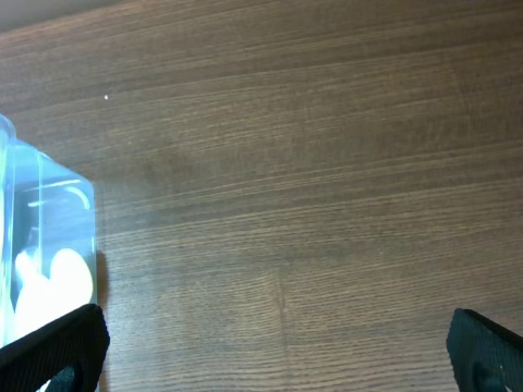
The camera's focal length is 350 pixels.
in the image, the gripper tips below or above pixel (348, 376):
above
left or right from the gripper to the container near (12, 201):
left
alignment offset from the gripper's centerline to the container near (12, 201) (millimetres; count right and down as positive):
(-222, 56)
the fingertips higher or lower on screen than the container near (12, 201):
lower
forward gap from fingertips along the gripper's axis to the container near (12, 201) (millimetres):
190
